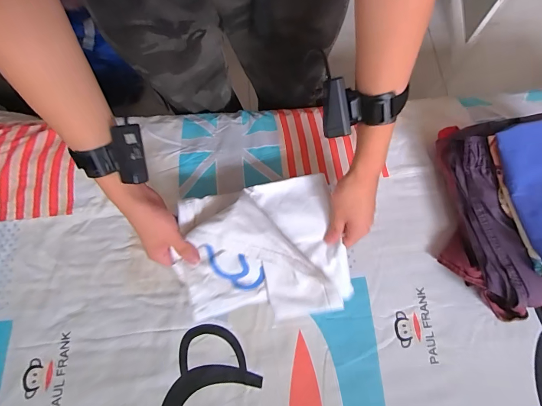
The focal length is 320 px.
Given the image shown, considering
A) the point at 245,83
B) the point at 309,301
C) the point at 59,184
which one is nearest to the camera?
the point at 309,301

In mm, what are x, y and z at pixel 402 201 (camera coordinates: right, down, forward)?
(241, -2, 593)

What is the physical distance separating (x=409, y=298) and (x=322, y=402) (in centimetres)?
21.8

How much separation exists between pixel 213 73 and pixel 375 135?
38.6cm

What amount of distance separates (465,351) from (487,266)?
14.5 centimetres

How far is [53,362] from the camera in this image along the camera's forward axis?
0.506m

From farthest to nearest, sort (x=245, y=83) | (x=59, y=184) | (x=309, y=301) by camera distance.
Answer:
(x=245, y=83) → (x=59, y=184) → (x=309, y=301)

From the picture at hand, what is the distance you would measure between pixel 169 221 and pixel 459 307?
1.596ft

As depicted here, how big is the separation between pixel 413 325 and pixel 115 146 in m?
0.519

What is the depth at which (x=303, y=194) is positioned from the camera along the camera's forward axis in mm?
534

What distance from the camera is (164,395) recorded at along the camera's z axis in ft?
1.615

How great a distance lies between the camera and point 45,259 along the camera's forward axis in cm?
55.6

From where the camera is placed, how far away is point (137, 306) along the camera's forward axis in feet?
1.781

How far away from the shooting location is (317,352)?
0.515 metres

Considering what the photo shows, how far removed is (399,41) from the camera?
1.097ft

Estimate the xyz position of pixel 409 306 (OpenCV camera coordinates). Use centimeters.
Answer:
(23.1, 17.3, 53.9)

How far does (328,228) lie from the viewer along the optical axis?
0.515 metres

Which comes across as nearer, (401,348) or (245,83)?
(401,348)

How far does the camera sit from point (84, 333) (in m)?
0.524

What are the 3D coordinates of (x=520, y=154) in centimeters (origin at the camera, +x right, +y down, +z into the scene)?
(35.9, -7.0, 46.4)

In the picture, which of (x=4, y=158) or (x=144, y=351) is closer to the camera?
(x=144, y=351)

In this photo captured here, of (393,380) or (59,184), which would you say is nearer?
(393,380)
